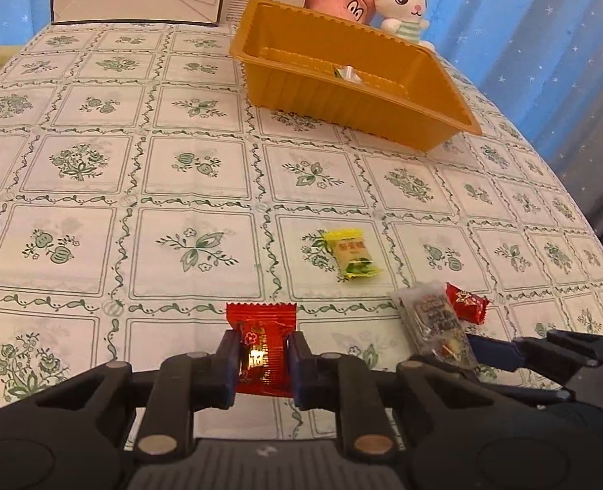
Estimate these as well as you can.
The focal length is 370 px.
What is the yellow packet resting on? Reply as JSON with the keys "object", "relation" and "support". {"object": "yellow packet", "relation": "on", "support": "patterned tablecloth"}
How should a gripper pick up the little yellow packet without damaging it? Grip its middle gently, without crushing it.
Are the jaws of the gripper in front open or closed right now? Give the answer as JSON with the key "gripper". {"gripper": "open"}
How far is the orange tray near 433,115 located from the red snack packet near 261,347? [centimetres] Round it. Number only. 30
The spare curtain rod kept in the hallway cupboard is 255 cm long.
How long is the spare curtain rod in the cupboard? 255 cm
